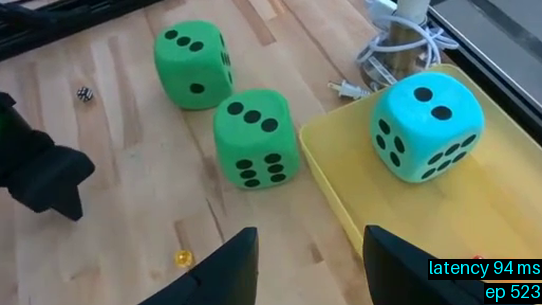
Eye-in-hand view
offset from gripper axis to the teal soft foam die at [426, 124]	right 12 centimetres, up 0 centimetres
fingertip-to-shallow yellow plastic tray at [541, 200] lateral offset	right 24 centimetres
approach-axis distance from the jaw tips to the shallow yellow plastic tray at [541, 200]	21 centimetres
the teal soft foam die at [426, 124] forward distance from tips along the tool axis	22 centimetres
